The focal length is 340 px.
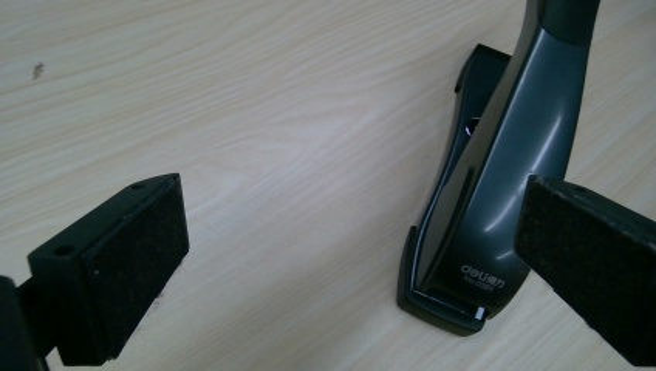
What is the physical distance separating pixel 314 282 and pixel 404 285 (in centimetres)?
5.1

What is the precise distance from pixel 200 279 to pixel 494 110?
0.186 meters

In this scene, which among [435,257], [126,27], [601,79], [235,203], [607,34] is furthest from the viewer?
[607,34]

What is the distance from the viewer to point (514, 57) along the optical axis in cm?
18.9

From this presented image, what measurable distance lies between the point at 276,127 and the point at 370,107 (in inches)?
2.93

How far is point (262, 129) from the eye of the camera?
237 mm

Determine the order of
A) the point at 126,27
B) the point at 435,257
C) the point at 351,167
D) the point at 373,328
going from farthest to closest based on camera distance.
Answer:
the point at 126,27 > the point at 351,167 > the point at 373,328 > the point at 435,257

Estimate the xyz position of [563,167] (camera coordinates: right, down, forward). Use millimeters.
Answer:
(114, -9, 162)

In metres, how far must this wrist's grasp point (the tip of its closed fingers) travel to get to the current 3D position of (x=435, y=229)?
0.086

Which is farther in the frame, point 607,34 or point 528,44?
point 607,34

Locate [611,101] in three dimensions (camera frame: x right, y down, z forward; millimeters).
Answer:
(252, -75, 296)

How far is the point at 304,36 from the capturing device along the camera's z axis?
11.18 inches

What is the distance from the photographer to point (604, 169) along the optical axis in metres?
0.261

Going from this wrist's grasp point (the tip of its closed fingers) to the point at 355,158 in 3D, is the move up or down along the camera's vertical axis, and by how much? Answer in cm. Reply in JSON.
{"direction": "up", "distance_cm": 2.1}

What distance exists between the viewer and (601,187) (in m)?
0.252

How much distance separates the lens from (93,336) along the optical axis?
0.060 metres

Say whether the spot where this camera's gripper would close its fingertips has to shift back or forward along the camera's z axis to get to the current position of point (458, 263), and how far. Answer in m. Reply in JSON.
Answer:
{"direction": "forward", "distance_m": 0.045}

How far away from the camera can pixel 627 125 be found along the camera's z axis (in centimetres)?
28.5

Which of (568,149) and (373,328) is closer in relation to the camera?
(568,149)

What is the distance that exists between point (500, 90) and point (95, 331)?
202mm

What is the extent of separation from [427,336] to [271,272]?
9.6 cm

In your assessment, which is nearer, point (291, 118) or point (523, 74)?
point (523, 74)

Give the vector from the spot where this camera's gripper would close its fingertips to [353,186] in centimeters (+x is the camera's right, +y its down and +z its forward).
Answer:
(0.7, -0.2, 11.4)

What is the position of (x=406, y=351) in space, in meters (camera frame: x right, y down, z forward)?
(0.043, 0.091, 0.184)

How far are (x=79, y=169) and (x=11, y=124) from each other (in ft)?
0.189

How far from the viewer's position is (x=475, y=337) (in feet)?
0.629

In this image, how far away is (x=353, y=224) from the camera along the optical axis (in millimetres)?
213
